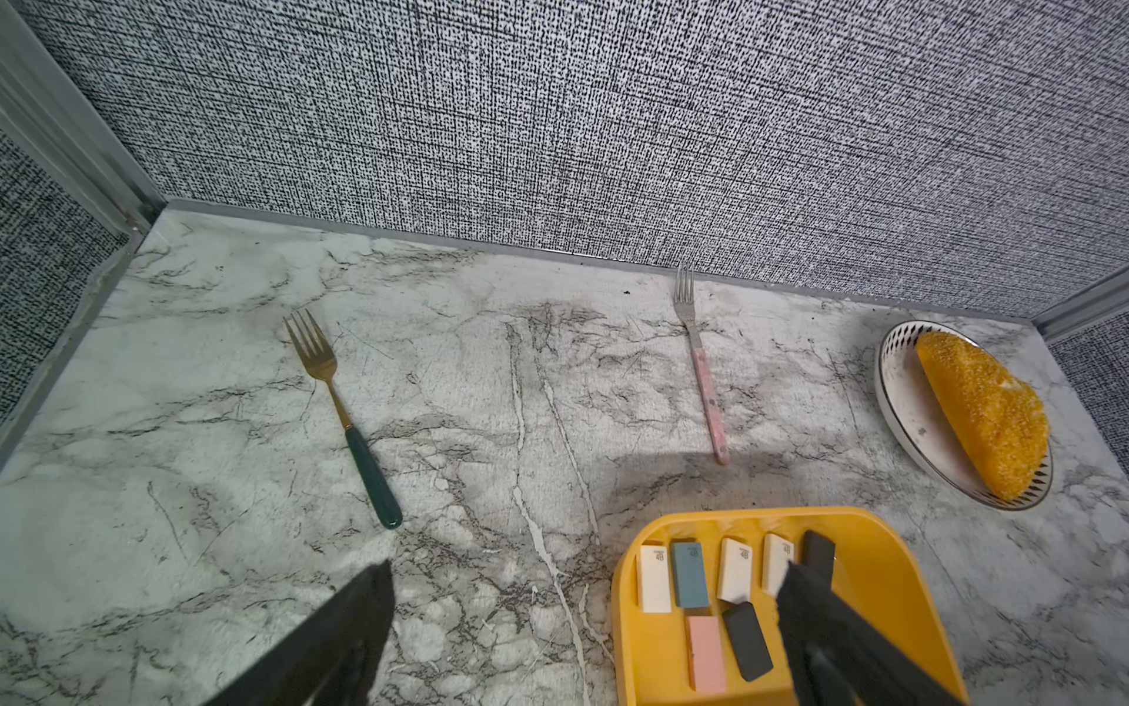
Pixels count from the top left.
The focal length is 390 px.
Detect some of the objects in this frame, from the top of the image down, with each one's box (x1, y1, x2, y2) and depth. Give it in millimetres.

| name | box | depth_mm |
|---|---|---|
| fork with pink handle | [674, 267, 730, 465] | 454 |
| fork with green handle | [284, 310, 403, 529] | 337 |
| white plate | [875, 321, 1053, 511] | 442 |
| yellow tray | [612, 507, 969, 706] | 335 |
| black domino block | [800, 531, 836, 586] | 334 |
| white domino block | [717, 538, 753, 604] | 323 |
| blue domino block | [670, 542, 709, 609] | 315 |
| white domino block | [637, 545, 672, 614] | 308 |
| pink domino block | [686, 616, 726, 694] | 291 |

